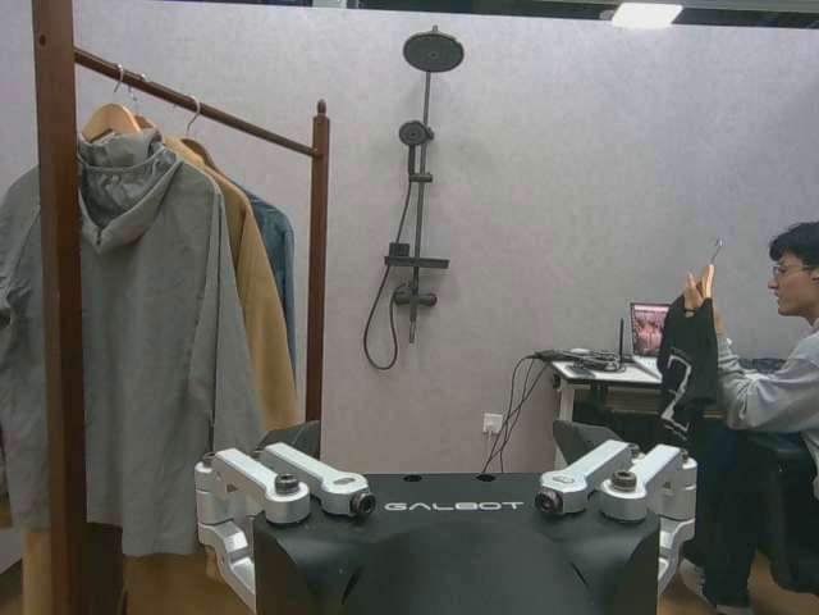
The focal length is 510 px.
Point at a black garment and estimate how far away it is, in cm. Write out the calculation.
Position in the image: (686, 361)
Edge pixels: (660, 370), (715, 370)
Size in the image = 715 - 660 = 55 px
Real size ≈ 15.5 cm
Depth = focal length · real size / size in the image = 510 · 15.5 / 55 = 143.7 cm
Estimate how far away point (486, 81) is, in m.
2.211
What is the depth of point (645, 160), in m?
2.223
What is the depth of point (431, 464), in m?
2.379
